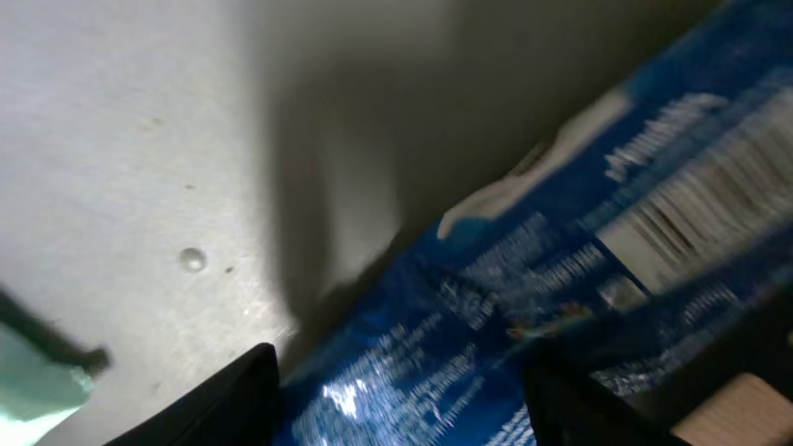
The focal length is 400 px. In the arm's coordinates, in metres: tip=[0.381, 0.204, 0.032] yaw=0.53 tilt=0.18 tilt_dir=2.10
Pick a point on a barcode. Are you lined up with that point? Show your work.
Barcode: at (720, 205)
Going straight down, the gripper lands at: (396, 366)
Offset right in the picture ≈ 0.062 m
Offset up in the picture ≈ 0.042 m
Picture right, in the arm's axes = (cos(yaw), sin(yaw)) = (cos(0.53), sin(0.53)) = (0.863, 0.506)
Picture up, in the arm's axes = (-sin(yaw), cos(yaw)) = (-0.506, 0.863)
Move = offset right × picture right + offset up × picture up = 0.062 × (0.863, 0.506) + 0.042 × (-0.506, 0.863) = (0.032, 0.068) m
Goal = tip + move = (0.381, 0.204) + (0.032, 0.068) = (0.413, 0.272) m
Length of the move = √(0.032² + 0.068²) = 0.075 m
Lined up (within 0.02 m)? 0.075 ≥ 0.02, so no
